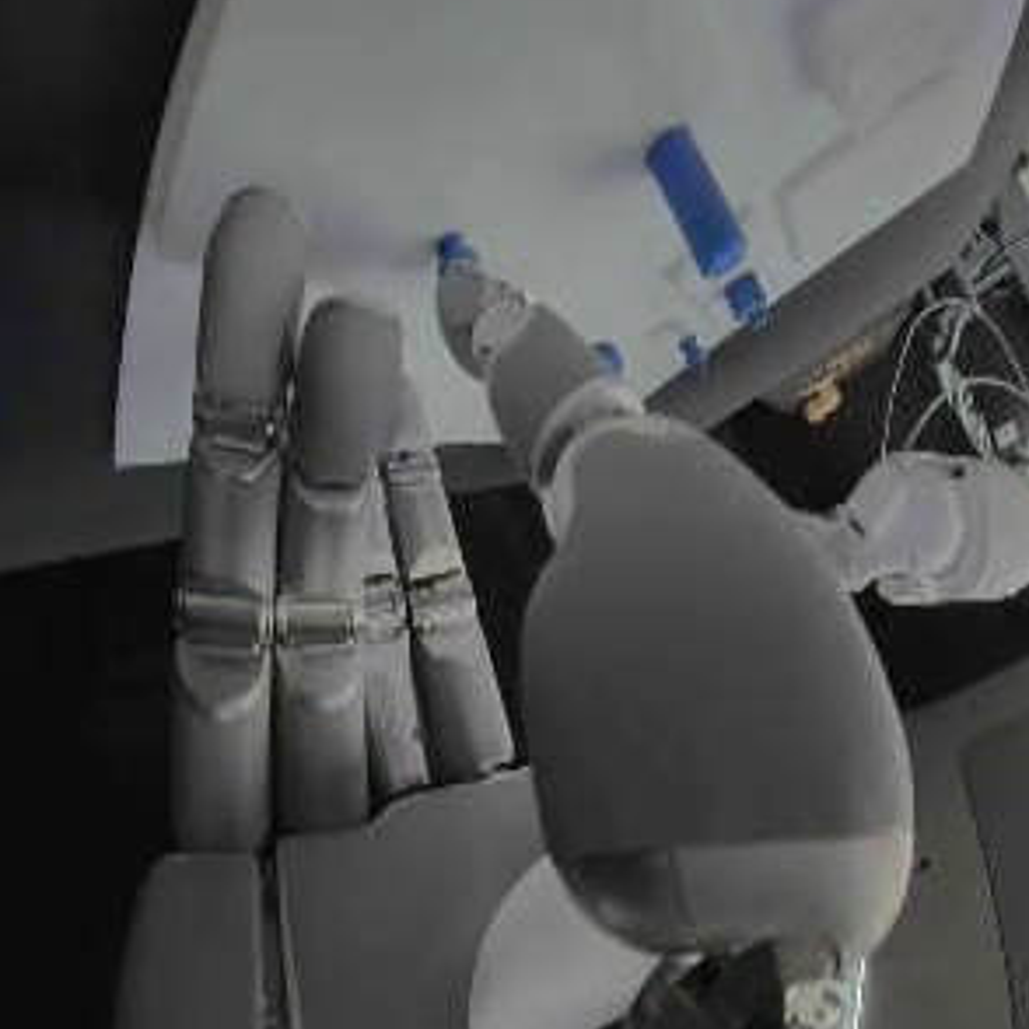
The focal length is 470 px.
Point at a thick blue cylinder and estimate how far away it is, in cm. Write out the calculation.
Location: (684, 173)
Endpoints: (662, 133), (731, 271)
Apparent size = sqrt((731 - 662)^2 + (271 - 133)^2) = 154 px
Actual size: about 4.0 cm
Distance from the camera = focal length * actual size / apparent size = 470 * 4.0 / 154 = 12.2 cm
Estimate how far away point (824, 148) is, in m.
0.17
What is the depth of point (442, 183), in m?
0.12
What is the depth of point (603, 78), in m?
0.11
